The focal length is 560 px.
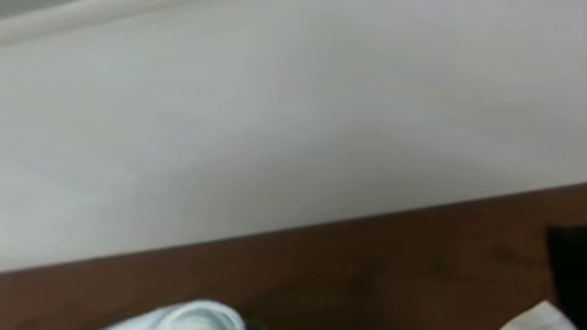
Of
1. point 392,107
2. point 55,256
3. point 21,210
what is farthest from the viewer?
point 55,256

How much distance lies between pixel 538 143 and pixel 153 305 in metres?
0.488

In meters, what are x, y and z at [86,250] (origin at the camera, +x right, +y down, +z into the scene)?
(-0.279, 0.115, 0.726)

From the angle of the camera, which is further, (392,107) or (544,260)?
(544,260)

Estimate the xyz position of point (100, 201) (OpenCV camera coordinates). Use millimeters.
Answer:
(-234, 45, 652)

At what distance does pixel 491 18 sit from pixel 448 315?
1.033ft

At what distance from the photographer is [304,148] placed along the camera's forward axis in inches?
24.21

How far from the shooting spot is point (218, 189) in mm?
656

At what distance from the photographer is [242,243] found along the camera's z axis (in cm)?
72.6

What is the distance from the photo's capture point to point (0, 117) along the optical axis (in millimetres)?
536

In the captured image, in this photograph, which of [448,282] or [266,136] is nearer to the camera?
[266,136]

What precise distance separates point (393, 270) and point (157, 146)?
310mm

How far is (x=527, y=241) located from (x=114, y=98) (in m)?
0.488

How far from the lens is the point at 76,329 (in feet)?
2.225

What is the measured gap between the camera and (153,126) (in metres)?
0.568

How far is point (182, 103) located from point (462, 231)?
36.9 cm

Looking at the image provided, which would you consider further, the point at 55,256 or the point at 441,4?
the point at 55,256

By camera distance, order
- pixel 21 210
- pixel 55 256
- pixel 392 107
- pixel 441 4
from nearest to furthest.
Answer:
pixel 441 4, pixel 392 107, pixel 21 210, pixel 55 256

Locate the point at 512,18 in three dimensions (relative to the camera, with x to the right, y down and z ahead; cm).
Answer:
(19.1, -13.0, 51.3)

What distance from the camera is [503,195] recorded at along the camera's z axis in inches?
28.01

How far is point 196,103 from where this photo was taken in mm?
551

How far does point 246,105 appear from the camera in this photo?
1.838 ft

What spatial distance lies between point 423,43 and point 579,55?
15.3 cm
